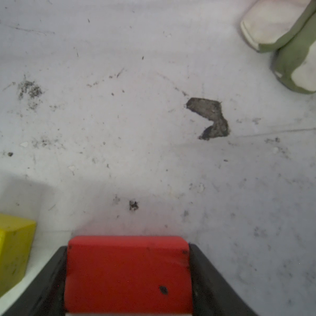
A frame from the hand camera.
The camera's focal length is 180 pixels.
Between the surface at x=110, y=95 and the red block at x=128, y=273, the distance is 10 centimeters.
From the lens, the surface at x=302, y=212 is about 12 centimeters away.
Looking at the surface at x=304, y=237 and the red block at x=128, y=273, the one further back is the surface at x=304, y=237.
The distance from the camera to the surface at x=91, y=94 is 11 centimeters.
